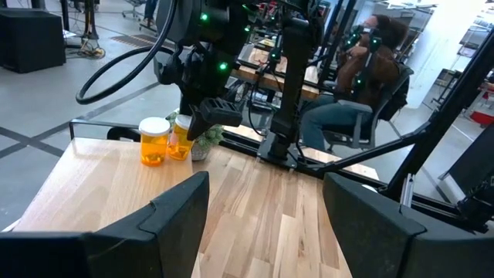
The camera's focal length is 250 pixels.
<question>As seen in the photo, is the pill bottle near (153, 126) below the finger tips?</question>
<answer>No.</answer>
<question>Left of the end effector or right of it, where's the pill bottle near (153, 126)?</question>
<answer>Left.</answer>
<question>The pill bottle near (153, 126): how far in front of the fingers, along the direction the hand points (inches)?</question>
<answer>Approximately 10.9 in.</answer>
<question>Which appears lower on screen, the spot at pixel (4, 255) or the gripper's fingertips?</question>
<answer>The spot at pixel (4, 255).</answer>
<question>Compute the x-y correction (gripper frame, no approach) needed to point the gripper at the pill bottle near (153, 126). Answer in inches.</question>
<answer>Left by 6.3 in and down by 2.2 in.</answer>
